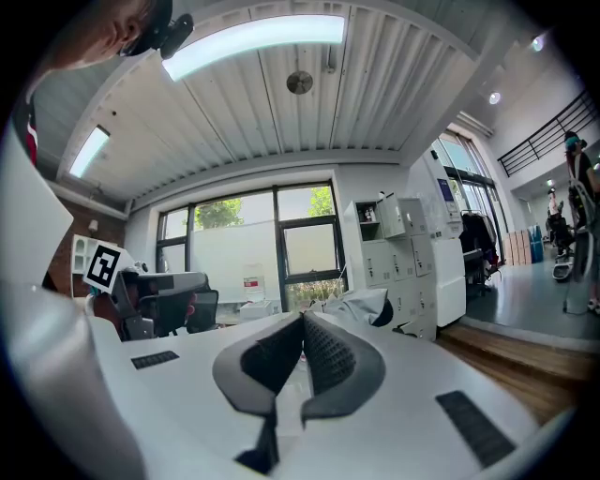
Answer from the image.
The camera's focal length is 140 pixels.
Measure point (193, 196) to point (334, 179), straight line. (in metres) 2.58 metres
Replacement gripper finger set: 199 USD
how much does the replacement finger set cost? 199 USD
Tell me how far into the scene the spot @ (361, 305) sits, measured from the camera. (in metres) 0.46 metres
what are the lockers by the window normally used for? They're normally used for storing people's belongings securely.
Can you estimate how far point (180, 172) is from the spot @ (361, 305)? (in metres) 3.23 metres
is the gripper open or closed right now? The black fingers look nearly closed, with just a narrow gap between them.
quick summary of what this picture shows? A fisheye view from a gripper with black fingers in a bright workspace with large windows, lockers, an office chair and part of a person's face at the top left.
